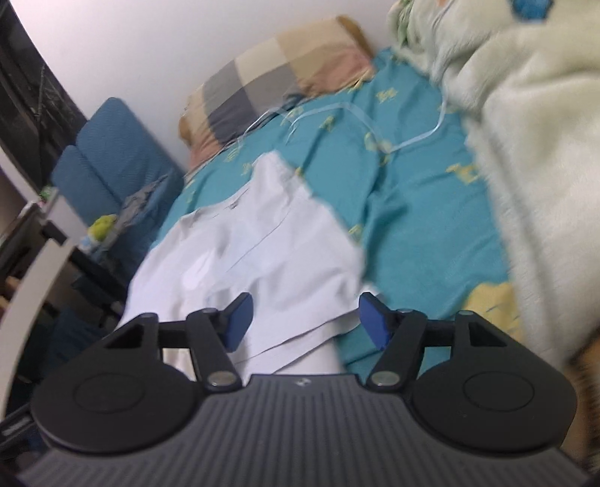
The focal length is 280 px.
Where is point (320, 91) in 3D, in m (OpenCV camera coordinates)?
(0.047, -0.418, 0.751)

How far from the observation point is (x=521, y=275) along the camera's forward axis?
13.0 cm

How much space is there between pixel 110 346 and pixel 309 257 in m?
0.218

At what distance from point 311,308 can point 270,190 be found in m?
0.220

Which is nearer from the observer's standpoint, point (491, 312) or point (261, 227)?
point (491, 312)

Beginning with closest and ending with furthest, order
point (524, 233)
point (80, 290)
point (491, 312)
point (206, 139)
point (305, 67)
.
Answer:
point (524, 233) → point (491, 312) → point (305, 67) → point (206, 139) → point (80, 290)

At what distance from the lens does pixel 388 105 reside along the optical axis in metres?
0.496

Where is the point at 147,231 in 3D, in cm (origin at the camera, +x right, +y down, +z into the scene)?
(-62.1, -0.6, 97.6)

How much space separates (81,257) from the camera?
0.696 m

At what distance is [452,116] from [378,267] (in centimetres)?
26.8

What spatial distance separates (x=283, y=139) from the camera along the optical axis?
2.023 ft

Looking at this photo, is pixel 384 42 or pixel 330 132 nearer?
pixel 330 132

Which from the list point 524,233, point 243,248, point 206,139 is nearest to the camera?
point 524,233

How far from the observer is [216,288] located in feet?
1.069

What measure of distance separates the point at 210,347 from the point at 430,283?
21.2cm

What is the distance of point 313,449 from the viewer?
0.121ft

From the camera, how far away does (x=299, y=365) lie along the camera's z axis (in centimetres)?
20.3

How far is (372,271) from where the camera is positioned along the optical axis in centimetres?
26.4

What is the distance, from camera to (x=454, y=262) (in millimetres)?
231

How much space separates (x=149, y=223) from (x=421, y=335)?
109.3 centimetres

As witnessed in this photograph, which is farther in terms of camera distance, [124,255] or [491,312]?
[124,255]

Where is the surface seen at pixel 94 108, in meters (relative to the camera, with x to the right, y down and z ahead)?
(-1.081, -0.638, 1.017)

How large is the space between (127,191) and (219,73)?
771 mm
